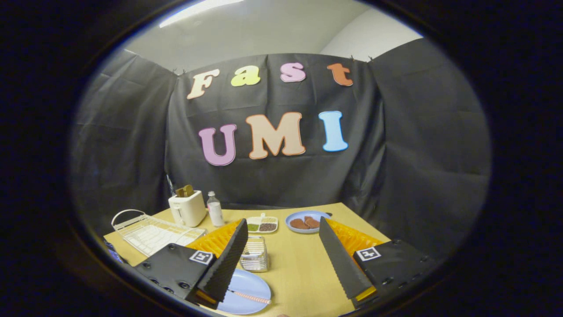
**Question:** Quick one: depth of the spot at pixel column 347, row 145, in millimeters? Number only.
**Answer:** 897

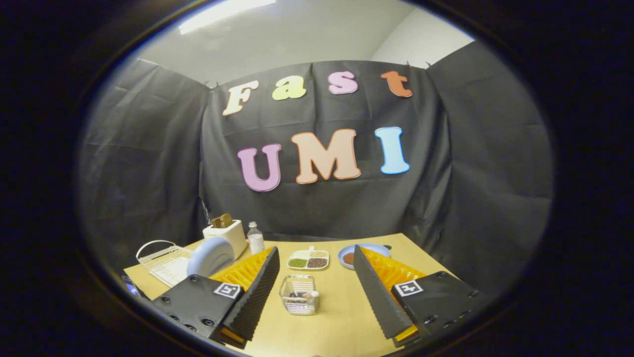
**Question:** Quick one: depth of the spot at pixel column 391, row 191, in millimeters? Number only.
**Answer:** 845

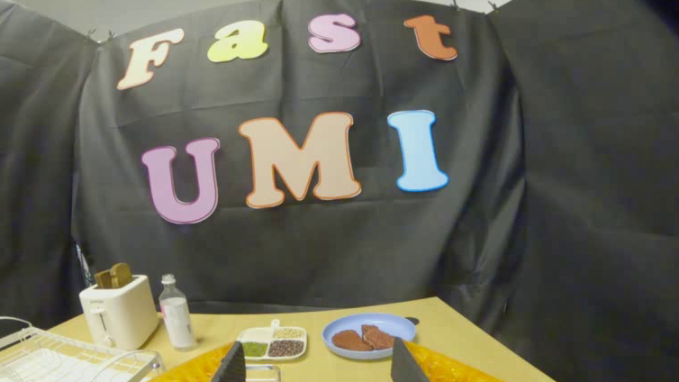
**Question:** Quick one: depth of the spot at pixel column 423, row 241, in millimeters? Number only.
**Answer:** 887

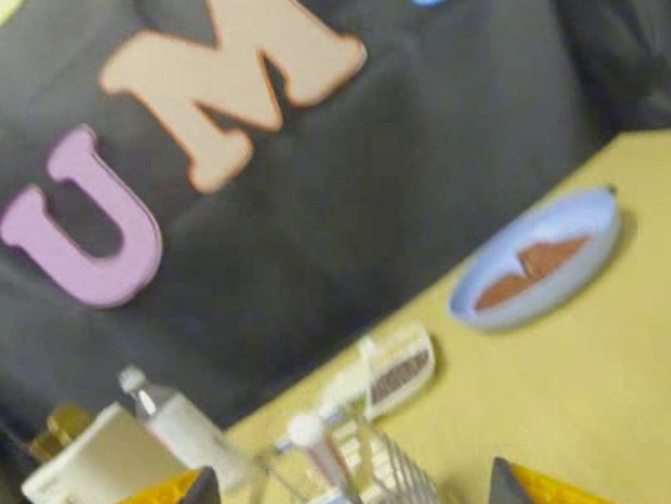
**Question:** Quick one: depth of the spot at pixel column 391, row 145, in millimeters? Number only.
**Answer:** 854

